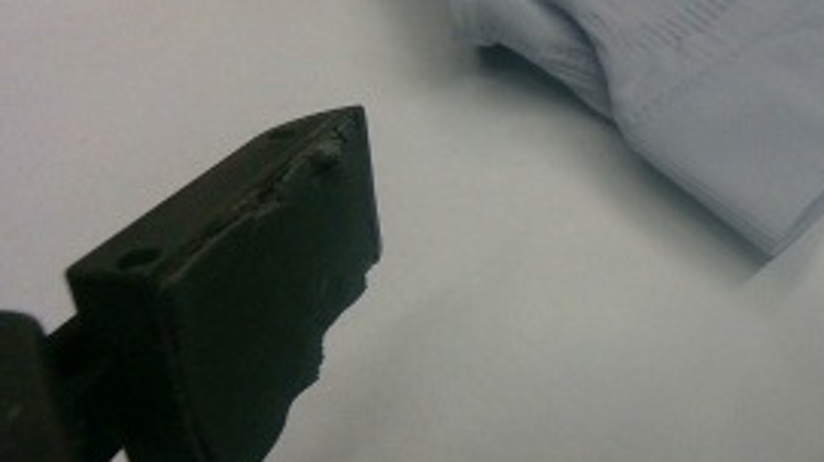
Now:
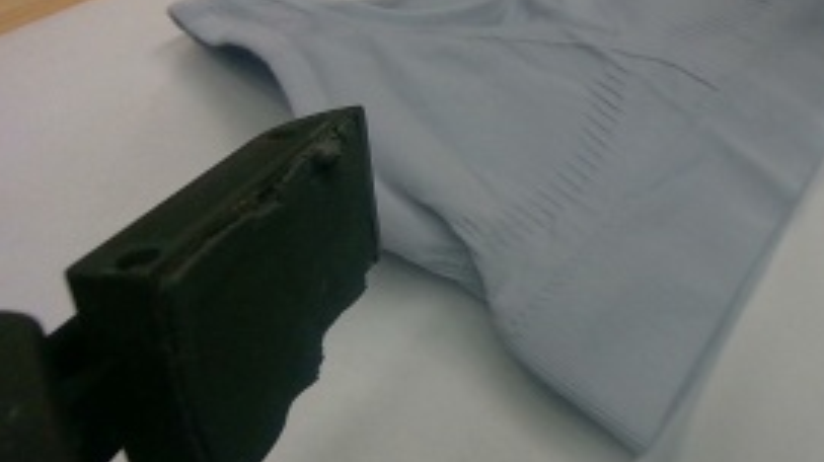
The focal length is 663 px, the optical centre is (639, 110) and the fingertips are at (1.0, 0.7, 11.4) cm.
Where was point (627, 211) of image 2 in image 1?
[758, 46]
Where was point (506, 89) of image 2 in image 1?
out of view
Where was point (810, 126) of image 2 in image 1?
out of view
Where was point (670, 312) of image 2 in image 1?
[802, 140]
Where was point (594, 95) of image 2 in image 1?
out of view
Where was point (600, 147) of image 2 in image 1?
out of view
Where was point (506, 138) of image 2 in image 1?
out of view
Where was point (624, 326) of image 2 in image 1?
[753, 141]
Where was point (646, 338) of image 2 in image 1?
[776, 156]
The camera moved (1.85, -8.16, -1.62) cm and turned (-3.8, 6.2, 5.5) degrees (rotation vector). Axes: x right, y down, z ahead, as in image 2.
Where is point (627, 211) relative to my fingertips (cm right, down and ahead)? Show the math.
Match in image 1: (758, 46)
Lens distortion: small
Corrected for the turn = (758, 46) rotated by (3.8, -6.2, -5.5) degrees = (677, -5)
Shift in y = -5 − 211 = -216 px
Pixels from centre = -5 − 110 = -115 px
Depth = (focal length × move down − pixels from centre × move ahead) / shift = (663 × (-8.16) − (-115) × (-1.62)) / (-216) = (-5410.08 − 186.3) / (-216) = -5596.38 / (-216) = 25.9 cm
Right of the camera = (x − centre x) × depth / focal length = (627 − 639) × 25.9 / 663 = -0.5 cm
Down from the camera = (y − centre y) × depth / focal length = (211 − 110) × 25.9 / 663 = 3.9 cm
Offset = (right, down, depth) − fingertips = (-0.5, 3.9, 25.9) − (1.0, 0.7, 11.4) = (-1.5, 3.2, 14.5) cm
Between the fingers? no
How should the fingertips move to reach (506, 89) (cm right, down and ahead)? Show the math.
Match in image 1: out of view, so can't triangulate
Depth by eye ≈ 29.1 cm
Right of the camera = (x − centre x) × depth / focal length = (506 − 639) × 29.1 / 663 = -5.8 cm
Down from the camera = (y − centre y) × depth / focal length = (89 − 110) × 29.1 / 663 = -0.9 cm
Offset = (right, down, depth) − fingertips = (-5.8, -0.9, 29.1) − (1.0, 0.7, 11.4) = (-6.8, -1.6, 17.7) cm
Between the fingers? no
